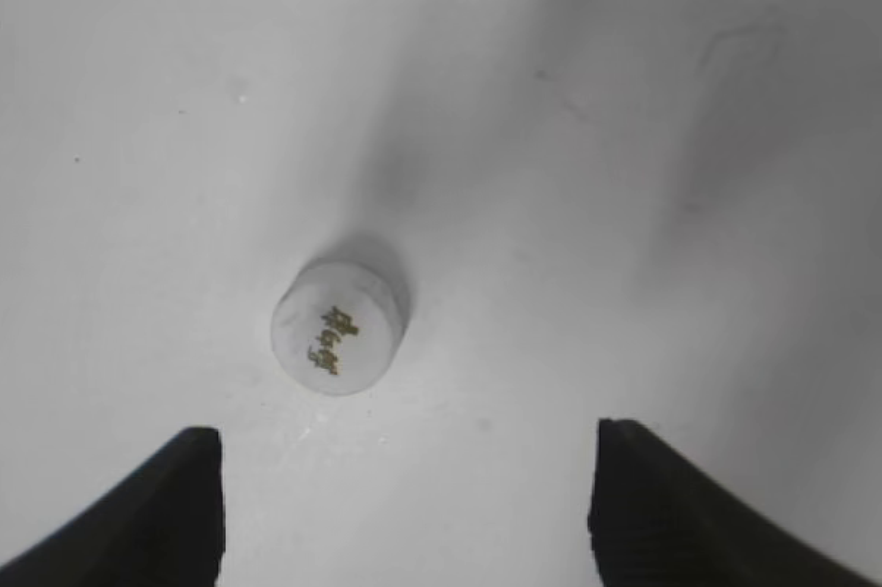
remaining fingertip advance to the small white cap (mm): 48
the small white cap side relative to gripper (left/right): left
